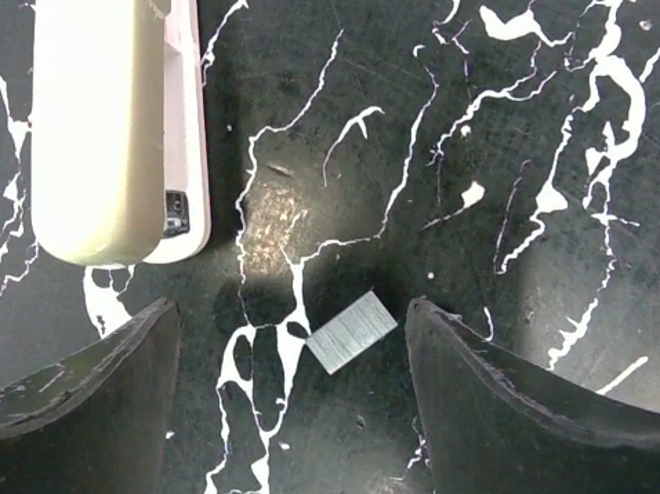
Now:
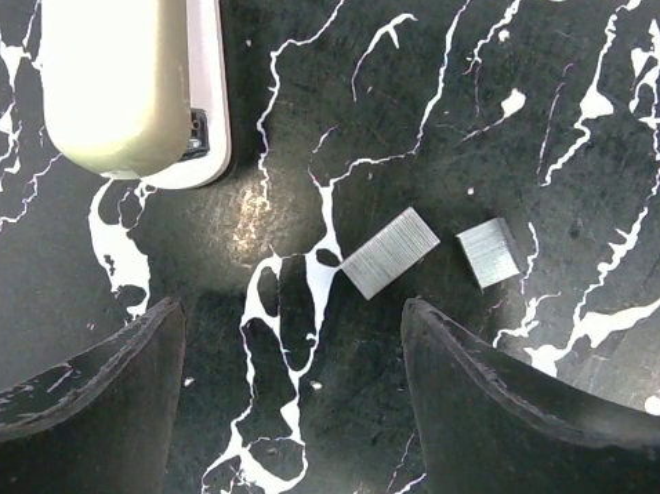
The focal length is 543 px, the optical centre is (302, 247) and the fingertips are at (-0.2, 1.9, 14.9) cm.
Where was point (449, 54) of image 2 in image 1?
[414, 146]
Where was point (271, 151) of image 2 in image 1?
[247, 228]
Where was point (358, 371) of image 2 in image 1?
[323, 436]
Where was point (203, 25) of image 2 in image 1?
[186, 111]
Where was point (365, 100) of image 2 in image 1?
[334, 185]
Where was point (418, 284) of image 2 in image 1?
[380, 358]
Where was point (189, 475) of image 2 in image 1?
out of view
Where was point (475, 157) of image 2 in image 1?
[436, 244]
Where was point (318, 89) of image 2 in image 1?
[291, 173]
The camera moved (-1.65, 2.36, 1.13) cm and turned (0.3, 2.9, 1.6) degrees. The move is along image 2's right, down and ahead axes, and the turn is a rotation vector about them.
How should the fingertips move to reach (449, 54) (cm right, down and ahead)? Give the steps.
In image 1: (414, 146)
Lens distortion: small
Corrected for the turn = (414, 146) rotated by (-0.3, -2.9, -1.6) degrees = (383, 147)
Disparity in y = 147 - 54 = 93 px
Pixels from centre = 147 - 247 = -100 px
Depth = (focal length * move down - pixels from centre * move ahead) / disparity = (543 * 2.36 - (-100) * 1.13) / 93 = (1281.48 - (-113)) / 93 = 1394.48 / 93 = 15.0 cm
Right of the camera = (x - centre x) * depth / focal length = (449 - 302) * 15.0 / 543 = 4.1 cm
Down from the camera = (y - centre y) * depth / focal length = (54 - 247) * 15.0 / 543 = -5.3 cm
From the fingertips = (right, down, depth) - fingertips = (4.1, -5.3, 15.0) - (-0.2, 1.9, 14.9) = (4.3, -7.2, 0.1) cm
Between the fingers? no
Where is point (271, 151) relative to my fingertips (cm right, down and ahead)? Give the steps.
In image 1: (247, 228)
Lens distortion: small
Corrected for the turn = (247, 228) rotated by (-0.3, -2.9, -1.6) degrees = (219, 233)
Disparity in y = 233 - 151 = 82 px
Pixels from centre = 233 - 247 = -14 px
Depth = (focal length * move down - pixels from centre * move ahead) / disparity = (543 * 2.36 - (-14) * 1.13) / 82 = (1281.48 - (-15.82)) / 82 = 1297.3 / 82 = 15.8 cm
Right of the camera = (x - centre x) * depth / focal length = (271 - 302) * 15.8 / 543 = -0.9 cm
Down from the camera = (y - centre y) * depth / focal length = (151 - 247) * 15.8 / 543 = -2.8 cm
From the fingertips = (right, down, depth) - fingertips = (-0.9, -2.8, 15.8) - (-0.2, 1.9, 14.9) = (-0.7, -4.7, 0.9) cm
Between the fingers? no
